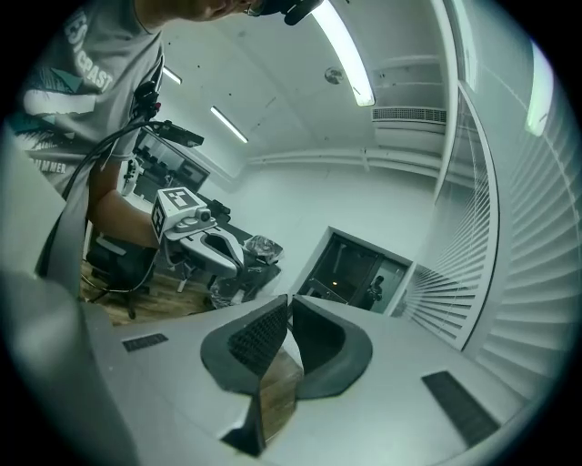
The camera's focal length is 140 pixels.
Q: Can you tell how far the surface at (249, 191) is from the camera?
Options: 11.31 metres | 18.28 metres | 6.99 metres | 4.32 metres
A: 4.32 metres
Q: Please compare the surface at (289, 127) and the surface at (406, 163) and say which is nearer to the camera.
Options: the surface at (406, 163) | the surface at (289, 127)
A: the surface at (406, 163)
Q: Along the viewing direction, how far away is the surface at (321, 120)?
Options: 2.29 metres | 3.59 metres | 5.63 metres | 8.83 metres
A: 2.29 metres
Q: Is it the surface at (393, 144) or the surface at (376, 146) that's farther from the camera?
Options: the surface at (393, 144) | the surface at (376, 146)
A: the surface at (376, 146)
